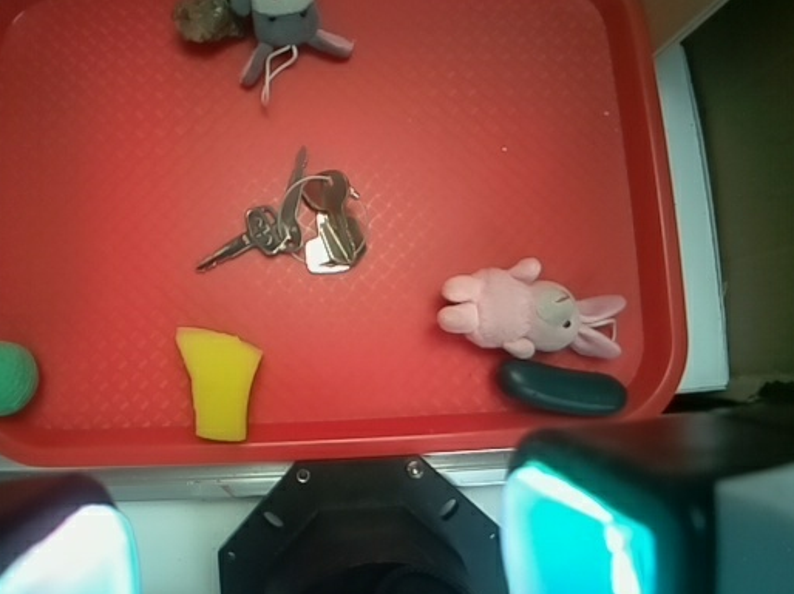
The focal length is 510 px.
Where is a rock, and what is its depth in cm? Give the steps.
Pixel: (204, 13)
Opposite edges: (178, 31), (229, 6)
Size in the image = √((229 - 178)² + (31 - 6)²) = 57 px
Physical size ≈ 3.2 cm
Distance = focal length × physical size / size in the image = 510 × 3.2 / 57 = 28.6 cm
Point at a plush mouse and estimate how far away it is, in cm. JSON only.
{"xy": [280, 3], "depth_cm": 26.1}
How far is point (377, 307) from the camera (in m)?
0.281
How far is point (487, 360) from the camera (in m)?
0.280
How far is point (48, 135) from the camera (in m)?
0.286
